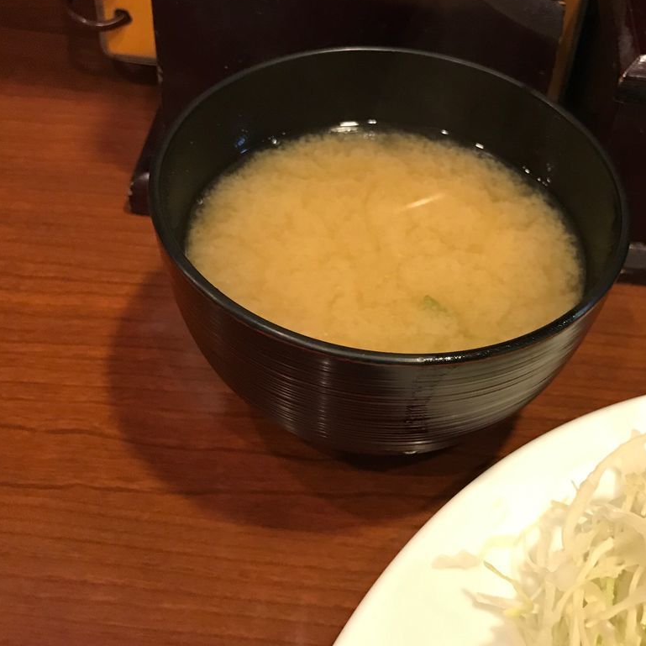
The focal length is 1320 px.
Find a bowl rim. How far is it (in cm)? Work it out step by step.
Pixel: (375, 354)
Edges: (152, 209), (623, 254)
Apparent size = √((623 − 152)² + (254 − 209)²) = 473 px
Real size ≈ 10.8 cm
Depth = focal length × real size / apparent size = 1320 × 10.8 / 473 = 30.1 cm
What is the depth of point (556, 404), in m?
0.38
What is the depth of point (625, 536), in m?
0.30
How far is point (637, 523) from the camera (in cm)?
29.8
